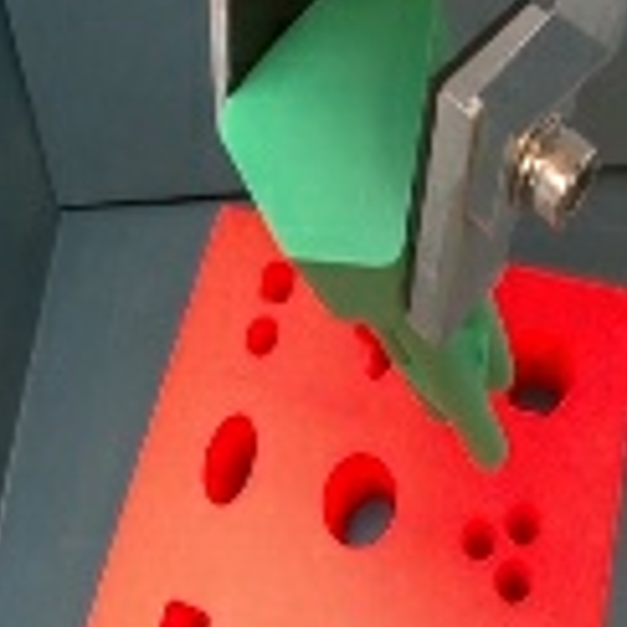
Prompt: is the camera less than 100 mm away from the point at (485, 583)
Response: no

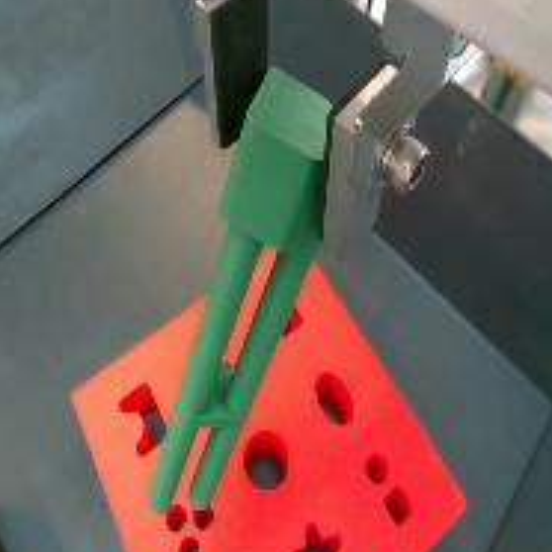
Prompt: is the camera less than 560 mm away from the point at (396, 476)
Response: yes

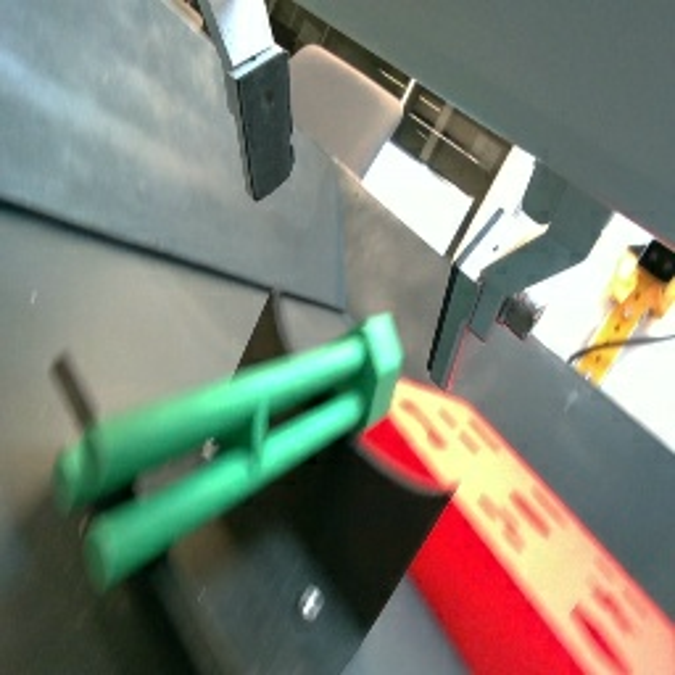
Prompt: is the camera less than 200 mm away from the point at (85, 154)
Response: no

